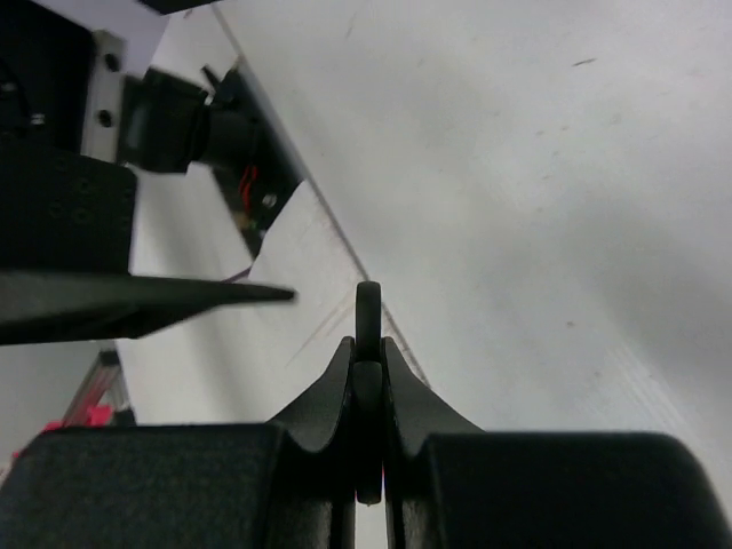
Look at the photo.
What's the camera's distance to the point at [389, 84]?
14.8 inches
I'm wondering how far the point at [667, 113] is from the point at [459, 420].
9.8 inches
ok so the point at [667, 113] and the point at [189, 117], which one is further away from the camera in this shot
the point at [189, 117]
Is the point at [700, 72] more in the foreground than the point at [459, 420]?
no
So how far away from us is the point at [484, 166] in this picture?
12.5 inches
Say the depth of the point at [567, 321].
11.0 inches
